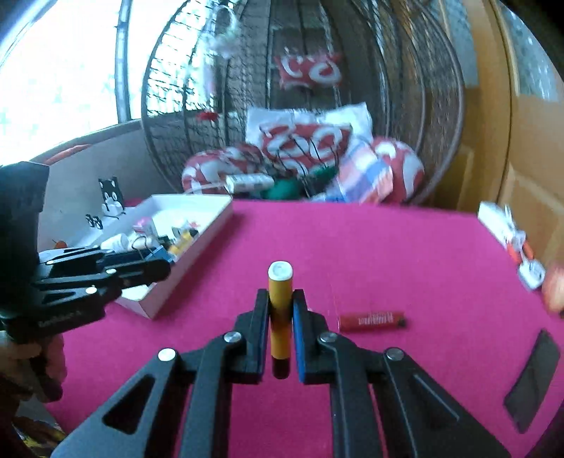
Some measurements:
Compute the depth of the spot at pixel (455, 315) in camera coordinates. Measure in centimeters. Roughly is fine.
20
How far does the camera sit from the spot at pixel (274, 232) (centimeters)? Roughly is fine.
40
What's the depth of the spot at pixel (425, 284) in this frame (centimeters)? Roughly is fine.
26
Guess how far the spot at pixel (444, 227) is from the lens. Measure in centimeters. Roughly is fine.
36
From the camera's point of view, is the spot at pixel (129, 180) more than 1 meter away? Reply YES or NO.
NO
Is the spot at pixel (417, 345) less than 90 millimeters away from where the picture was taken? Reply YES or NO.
NO
